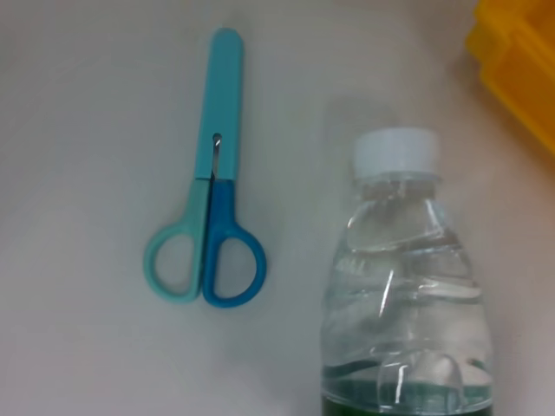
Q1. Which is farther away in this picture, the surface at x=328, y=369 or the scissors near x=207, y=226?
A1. The scissors near x=207, y=226 is further.

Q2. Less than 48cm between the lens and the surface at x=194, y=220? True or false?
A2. True.

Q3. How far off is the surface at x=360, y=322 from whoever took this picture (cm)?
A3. The depth is 18.6cm.

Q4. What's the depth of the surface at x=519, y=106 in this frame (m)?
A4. Roughly 0.199m from the viewpoint.

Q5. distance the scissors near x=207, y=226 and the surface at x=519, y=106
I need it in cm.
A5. It comes to 13.3cm.

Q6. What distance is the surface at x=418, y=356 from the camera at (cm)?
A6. Roughly 17.2cm.

